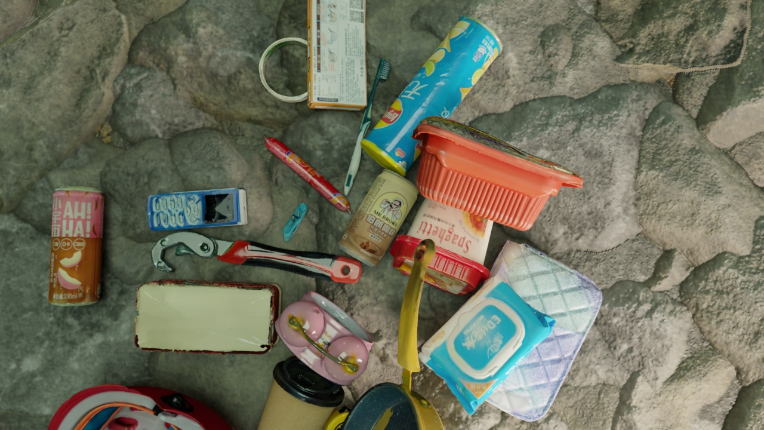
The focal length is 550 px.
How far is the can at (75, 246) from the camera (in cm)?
69.2
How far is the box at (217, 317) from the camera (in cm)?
67.9
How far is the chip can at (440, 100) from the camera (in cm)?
70.0
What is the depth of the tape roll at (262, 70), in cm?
73.1
